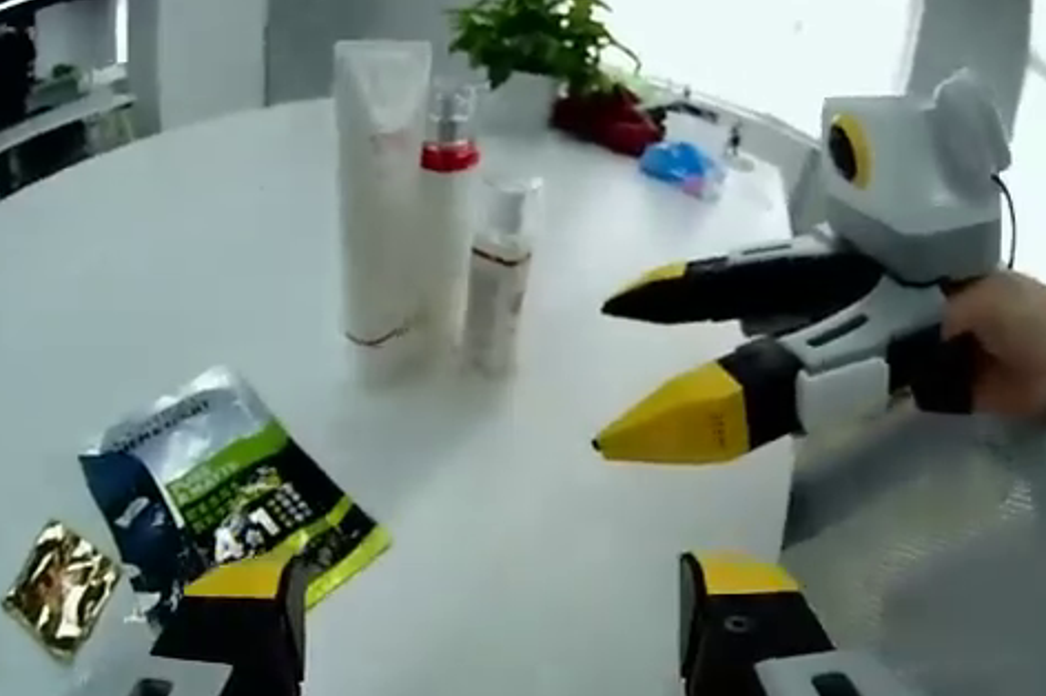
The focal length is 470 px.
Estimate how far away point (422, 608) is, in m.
0.18
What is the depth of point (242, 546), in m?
0.18
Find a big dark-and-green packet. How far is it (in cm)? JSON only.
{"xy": [198, 479], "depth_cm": 20.0}
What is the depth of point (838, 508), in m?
0.21
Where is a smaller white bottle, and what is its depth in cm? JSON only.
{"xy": [504, 236], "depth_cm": 23.4}
